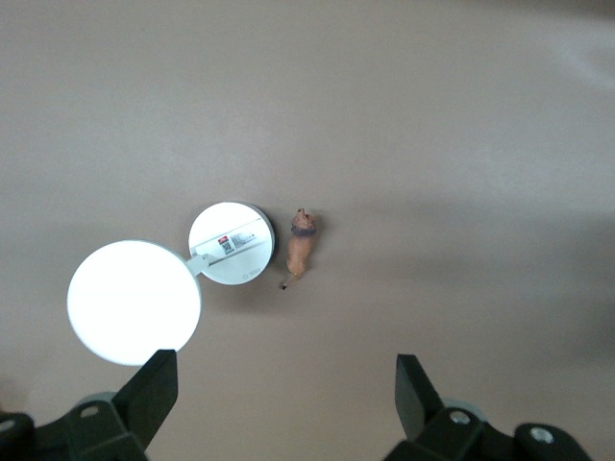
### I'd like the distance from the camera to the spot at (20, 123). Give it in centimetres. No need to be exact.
53 cm

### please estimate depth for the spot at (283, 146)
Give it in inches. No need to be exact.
21 in

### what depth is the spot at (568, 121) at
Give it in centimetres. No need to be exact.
53 cm

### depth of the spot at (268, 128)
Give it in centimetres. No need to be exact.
53 cm

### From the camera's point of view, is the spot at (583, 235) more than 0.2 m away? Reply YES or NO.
YES

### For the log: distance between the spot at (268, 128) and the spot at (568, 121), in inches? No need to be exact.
17 in

